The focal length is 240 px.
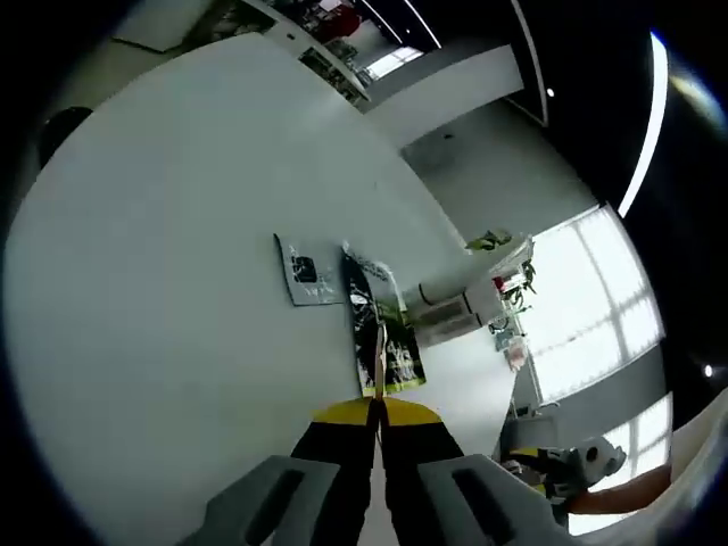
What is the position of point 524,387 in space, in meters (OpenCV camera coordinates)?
(1.510, 1.000, 1.939)

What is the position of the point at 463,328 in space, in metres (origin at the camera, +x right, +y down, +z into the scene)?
(0.118, 0.053, 0.303)

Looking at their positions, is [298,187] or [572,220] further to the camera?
[572,220]

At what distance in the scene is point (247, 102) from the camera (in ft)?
0.670

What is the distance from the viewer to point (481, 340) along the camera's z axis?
0.721 meters

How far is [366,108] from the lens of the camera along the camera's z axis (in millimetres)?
2067

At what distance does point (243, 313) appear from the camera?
0.130m

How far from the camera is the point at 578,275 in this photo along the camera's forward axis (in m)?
1.881

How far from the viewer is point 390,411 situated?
0.094 meters

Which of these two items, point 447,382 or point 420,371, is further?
point 447,382

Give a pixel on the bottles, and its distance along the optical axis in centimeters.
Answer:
[460, 305], 27.0 centimeters

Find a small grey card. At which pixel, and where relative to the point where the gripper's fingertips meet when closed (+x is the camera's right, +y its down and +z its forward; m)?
[300, 271], offset (-0.057, -0.064, 0.062)

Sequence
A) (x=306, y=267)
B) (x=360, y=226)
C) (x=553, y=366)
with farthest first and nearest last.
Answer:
(x=553, y=366)
(x=360, y=226)
(x=306, y=267)

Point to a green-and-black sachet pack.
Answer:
(389,337)

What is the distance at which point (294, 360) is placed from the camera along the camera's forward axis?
0.147m

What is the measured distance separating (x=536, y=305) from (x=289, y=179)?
2605mm

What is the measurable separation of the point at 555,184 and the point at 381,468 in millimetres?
3191

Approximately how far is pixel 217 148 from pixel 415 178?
1.014 metres

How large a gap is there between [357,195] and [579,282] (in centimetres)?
265.8

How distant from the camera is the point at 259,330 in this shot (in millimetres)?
135
